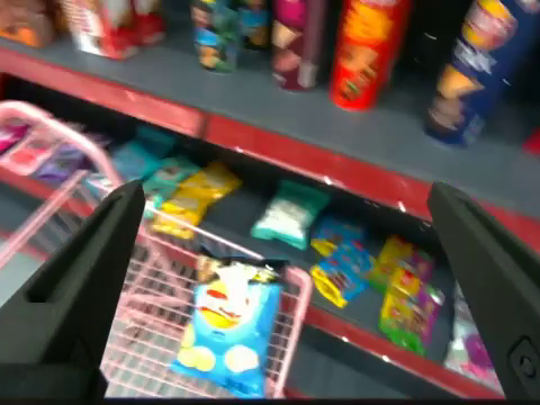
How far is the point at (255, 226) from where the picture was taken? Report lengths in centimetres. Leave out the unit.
86.9
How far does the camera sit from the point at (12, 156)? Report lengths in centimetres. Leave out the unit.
99.9
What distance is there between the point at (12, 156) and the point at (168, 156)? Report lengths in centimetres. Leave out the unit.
42.4
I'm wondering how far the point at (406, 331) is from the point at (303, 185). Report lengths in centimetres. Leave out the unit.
41.3
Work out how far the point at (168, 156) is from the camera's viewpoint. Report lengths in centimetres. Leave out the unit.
103.4
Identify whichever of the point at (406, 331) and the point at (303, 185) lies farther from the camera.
point at (303, 185)
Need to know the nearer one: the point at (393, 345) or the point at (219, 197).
point at (393, 345)
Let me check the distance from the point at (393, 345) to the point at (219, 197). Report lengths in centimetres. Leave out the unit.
51.8
